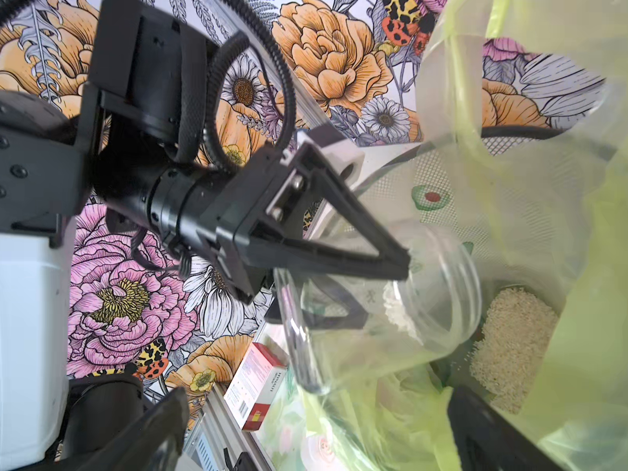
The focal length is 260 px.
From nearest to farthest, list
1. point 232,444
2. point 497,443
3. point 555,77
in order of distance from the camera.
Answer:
1. point 497,443
2. point 555,77
3. point 232,444

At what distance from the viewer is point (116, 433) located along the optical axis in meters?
0.236

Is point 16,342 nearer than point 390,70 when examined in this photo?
Yes

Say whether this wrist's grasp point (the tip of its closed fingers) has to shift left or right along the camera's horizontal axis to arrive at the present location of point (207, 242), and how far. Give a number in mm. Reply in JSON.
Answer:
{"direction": "left", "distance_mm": 56}

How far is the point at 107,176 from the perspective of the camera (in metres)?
0.172

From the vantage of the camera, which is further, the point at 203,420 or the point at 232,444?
the point at 203,420

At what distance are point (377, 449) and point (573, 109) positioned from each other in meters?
0.516

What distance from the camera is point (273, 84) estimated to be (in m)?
0.653

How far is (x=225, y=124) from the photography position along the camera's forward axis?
599mm

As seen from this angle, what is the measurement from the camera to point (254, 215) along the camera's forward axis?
120 millimetres

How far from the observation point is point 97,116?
156 millimetres

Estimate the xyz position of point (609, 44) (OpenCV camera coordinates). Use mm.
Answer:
(131, -79, 118)

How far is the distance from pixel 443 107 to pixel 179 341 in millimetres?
671

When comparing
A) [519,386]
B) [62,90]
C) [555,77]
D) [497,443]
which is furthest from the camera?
[62,90]

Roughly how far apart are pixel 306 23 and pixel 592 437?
0.618 meters

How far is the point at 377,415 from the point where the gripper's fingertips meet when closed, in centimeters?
10.1

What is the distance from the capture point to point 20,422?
0.592 feet

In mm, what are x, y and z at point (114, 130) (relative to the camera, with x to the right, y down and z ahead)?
(-128, -62, 174)

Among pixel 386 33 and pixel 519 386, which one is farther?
pixel 386 33

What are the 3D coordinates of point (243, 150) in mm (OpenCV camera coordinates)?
(-166, -184, 632)

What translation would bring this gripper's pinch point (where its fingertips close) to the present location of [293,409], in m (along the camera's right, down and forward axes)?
(-0.041, 0.262, 0.409)

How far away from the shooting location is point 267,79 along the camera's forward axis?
25.26 inches

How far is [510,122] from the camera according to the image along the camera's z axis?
461 mm

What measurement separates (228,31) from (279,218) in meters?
0.615

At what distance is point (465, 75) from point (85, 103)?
0.757ft

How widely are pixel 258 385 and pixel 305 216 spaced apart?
1.626 feet

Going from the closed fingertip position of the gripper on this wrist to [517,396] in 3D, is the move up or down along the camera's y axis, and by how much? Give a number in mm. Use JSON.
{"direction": "down", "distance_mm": 124}
